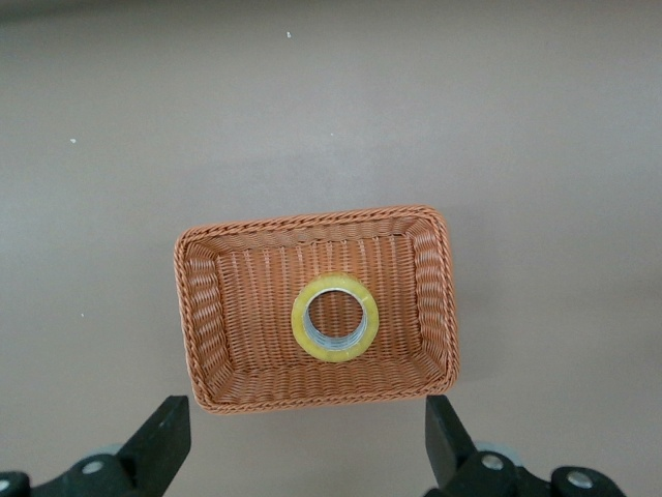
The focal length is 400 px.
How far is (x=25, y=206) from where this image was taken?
1.842 feet

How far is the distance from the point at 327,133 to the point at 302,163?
5.3cm

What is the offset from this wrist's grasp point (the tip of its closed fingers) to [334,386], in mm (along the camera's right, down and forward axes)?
(11, 114, 366)

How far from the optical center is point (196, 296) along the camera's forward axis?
1.706ft

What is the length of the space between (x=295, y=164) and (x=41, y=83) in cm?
36.8

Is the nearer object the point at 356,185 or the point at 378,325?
the point at 378,325

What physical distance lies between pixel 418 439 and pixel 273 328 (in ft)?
0.87

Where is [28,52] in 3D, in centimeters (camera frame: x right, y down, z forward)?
(-42.0, -27.6, 54.7)

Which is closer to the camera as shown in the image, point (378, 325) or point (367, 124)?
point (378, 325)

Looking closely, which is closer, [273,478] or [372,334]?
[372,334]

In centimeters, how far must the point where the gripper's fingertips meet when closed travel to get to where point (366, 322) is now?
35.4

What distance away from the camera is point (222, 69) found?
1.795 ft

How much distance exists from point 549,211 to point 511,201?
56mm

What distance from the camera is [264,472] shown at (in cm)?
58.5

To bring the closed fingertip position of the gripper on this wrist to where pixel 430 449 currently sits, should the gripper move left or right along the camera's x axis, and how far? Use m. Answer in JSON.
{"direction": "right", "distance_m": 0.045}

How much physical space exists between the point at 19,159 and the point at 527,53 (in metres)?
0.72

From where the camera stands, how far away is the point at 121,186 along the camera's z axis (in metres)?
0.56

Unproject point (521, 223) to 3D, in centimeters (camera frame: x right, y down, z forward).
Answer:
(26.2, -4.2, 55.9)

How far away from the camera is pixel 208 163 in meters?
0.56

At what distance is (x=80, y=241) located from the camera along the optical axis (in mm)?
564

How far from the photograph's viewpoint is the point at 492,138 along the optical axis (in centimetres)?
55.1

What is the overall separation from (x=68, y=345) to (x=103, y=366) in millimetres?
59

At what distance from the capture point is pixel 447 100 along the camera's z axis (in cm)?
54.8

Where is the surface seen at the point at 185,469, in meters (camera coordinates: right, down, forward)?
(-0.219, 0.318, 0.585)

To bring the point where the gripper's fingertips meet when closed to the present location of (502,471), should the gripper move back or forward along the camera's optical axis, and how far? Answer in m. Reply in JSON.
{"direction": "back", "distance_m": 0.064}
